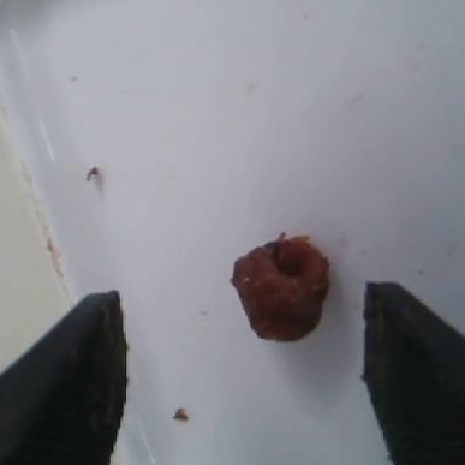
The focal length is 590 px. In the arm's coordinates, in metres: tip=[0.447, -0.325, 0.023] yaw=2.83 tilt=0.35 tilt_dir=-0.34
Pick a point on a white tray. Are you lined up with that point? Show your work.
White tray: at (387, 85)
Spot straight below the gripper: (268, 284)
Error right in the picture ≈ 0.020 m
Error up in the picture ≈ 0.044 m
Picture right, in the arm's axes = (cos(yaw), sin(yaw)) = (cos(2.83), sin(2.83)) = (-0.952, 0.307)
Picture up, in the arm's axes = (-sin(yaw), cos(yaw)) = (-0.307, -0.952)
Move = error right · picture right + error up · picture up = 0.020 · (-0.952, 0.307) + 0.044 · (-0.307, -0.952) = (-0.033, -0.036) m
Goal = tip + move = (0.447, -0.325) + (-0.033, -0.036) = (0.414, -0.361) m
Length of the move = √((-0.033)² + (-0.036)²) = 0.049 m
Lined up (within 0.02 m)? 0.049 ≥ 0.02, so no
